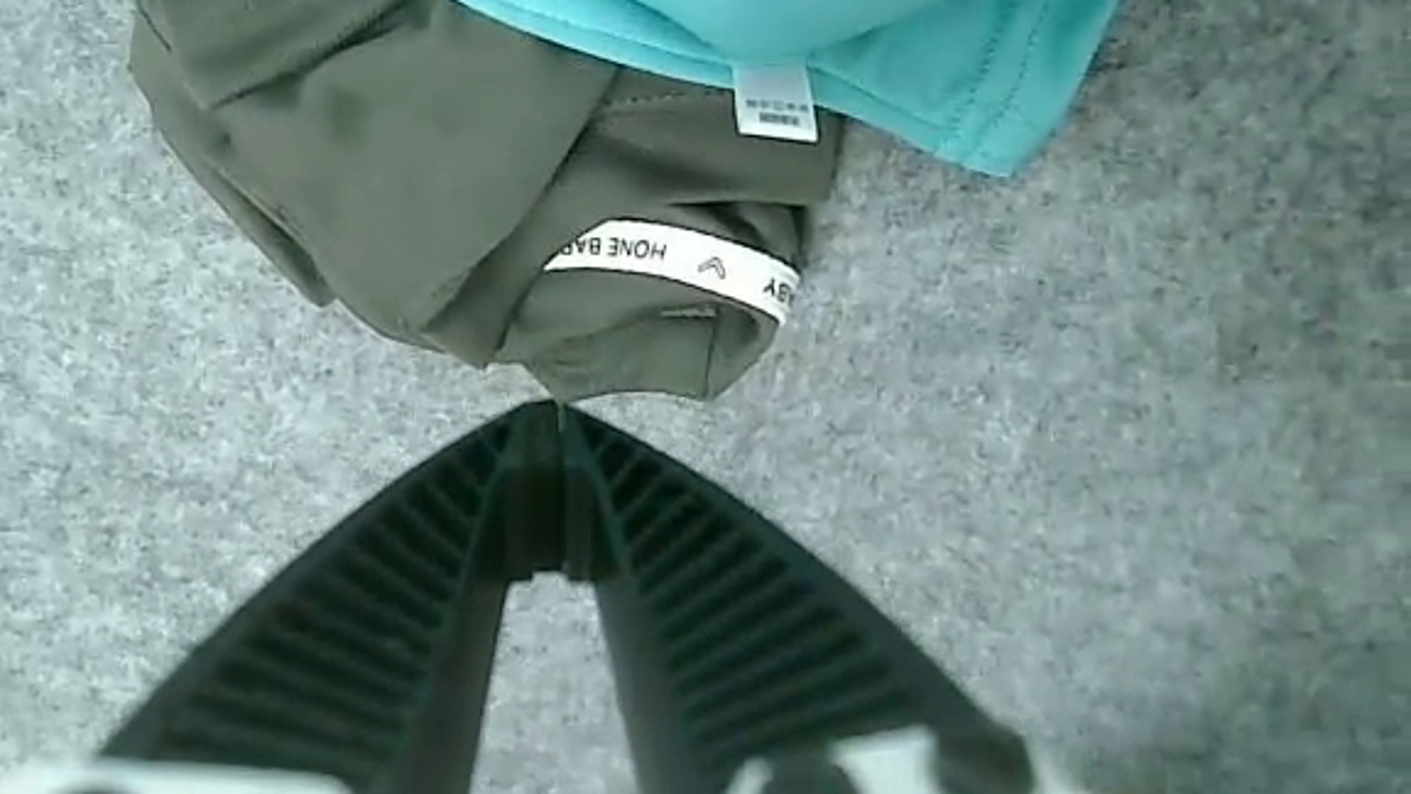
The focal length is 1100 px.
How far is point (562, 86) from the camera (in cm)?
18.8
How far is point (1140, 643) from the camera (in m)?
0.236
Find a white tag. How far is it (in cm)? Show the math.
Location: (623, 246)
Edges: (573, 240), (793, 289)
Size in pixels = √((793 - 573)² + (289 - 240)²) = 225 px
Actual size ≈ 4.3 cm
Distance from the camera = focal length · actual size / size in pixels = 1100 · 4.3 / 225 = 21.0 cm
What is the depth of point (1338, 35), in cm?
20.7
